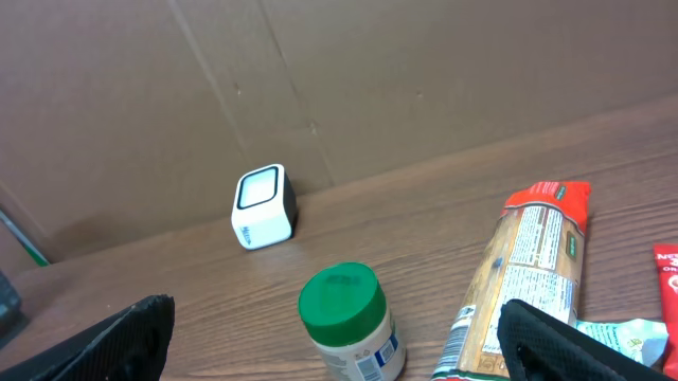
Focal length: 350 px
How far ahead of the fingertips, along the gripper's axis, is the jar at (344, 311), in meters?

Something like 0.112 m.

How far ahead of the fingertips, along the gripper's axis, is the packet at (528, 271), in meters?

Something like 0.138 m.

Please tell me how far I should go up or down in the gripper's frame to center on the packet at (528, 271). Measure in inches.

Move the gripper 3.6 in down.

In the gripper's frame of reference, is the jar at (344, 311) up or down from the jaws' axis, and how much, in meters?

It's 0.108 m down.

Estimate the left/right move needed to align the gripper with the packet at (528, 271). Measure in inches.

I'd say 5.7 in right.

